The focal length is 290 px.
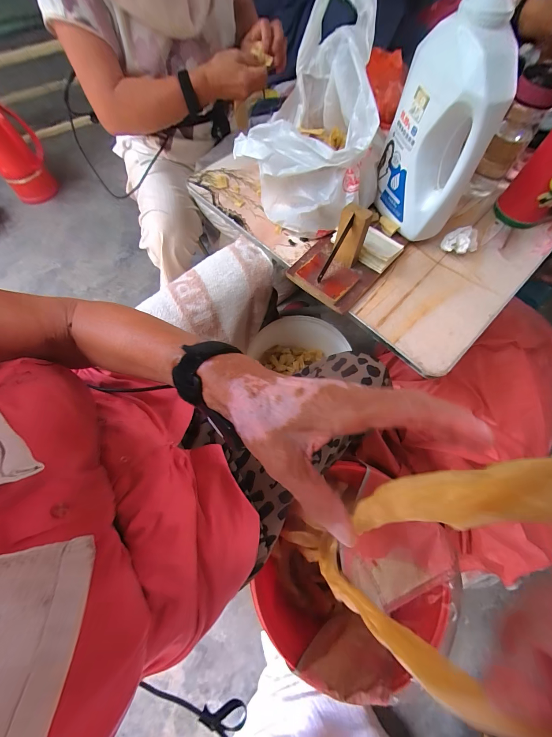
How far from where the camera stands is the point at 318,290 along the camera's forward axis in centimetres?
44.8

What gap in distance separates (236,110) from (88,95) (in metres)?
0.338

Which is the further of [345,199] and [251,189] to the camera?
[251,189]

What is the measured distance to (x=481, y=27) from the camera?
1.025ft

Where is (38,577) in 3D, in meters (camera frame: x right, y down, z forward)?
(-0.147, 0.129, 0.178)

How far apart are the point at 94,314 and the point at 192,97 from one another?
0.664 m

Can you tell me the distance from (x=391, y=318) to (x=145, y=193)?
659mm

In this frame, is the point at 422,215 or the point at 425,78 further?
the point at 422,215

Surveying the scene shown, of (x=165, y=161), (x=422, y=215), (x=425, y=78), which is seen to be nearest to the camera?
(x=425, y=78)

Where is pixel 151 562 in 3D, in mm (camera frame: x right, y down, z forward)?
(-118, 184, 273)

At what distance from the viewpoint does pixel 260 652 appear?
2.204 ft

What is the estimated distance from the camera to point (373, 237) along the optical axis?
492 millimetres

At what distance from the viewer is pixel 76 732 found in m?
0.164

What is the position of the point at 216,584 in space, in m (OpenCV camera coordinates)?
(-0.067, 0.245, 0.328)

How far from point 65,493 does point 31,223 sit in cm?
171.9

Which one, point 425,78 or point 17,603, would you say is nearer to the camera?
point 17,603

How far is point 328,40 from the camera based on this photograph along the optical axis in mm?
467

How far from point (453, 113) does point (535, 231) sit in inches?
12.93

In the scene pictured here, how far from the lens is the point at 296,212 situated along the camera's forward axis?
19.10 inches

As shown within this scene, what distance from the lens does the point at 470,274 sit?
483 millimetres

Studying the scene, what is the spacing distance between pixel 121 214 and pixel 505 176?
4.909ft

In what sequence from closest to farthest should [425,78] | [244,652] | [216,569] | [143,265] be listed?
1. [216,569]
2. [425,78]
3. [244,652]
4. [143,265]

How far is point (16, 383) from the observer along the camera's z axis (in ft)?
0.827
